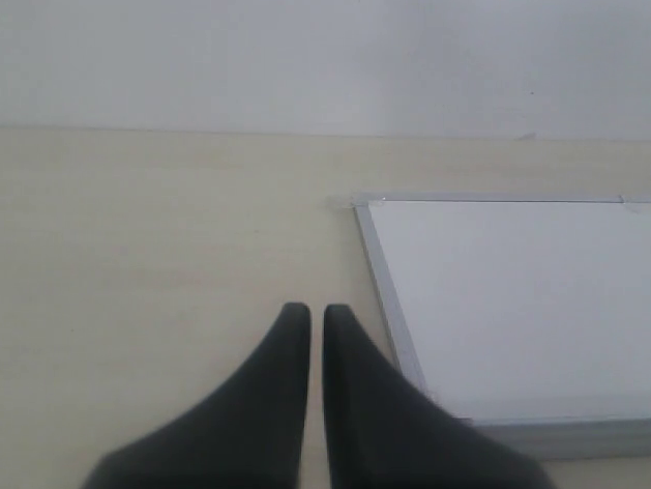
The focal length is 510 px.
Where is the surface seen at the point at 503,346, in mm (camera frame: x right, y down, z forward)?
(131, 75, 380)

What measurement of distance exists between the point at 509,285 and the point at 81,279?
1.163 ft

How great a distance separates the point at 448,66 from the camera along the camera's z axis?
613 mm

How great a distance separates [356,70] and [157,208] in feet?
0.933

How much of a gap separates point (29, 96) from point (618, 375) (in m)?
0.645

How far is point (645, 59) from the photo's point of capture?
2.074ft

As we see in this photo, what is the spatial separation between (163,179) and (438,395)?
14.56 inches

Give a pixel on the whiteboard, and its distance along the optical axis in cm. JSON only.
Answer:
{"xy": [513, 297], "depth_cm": 42.4}

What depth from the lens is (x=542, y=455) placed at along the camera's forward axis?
0.311 meters

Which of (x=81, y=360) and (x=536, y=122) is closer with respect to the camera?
(x=81, y=360)

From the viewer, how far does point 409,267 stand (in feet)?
1.479

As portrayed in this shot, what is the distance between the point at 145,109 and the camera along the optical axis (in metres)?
0.610

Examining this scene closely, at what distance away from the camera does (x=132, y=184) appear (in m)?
0.541

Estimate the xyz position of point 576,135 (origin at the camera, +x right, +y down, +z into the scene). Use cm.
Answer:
(34.0, -14.8, 68.9)

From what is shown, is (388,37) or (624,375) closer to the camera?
(624,375)

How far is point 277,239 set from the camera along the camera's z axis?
1.553 feet

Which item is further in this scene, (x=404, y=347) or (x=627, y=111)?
(x=627, y=111)

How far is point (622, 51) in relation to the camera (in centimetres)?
62.3
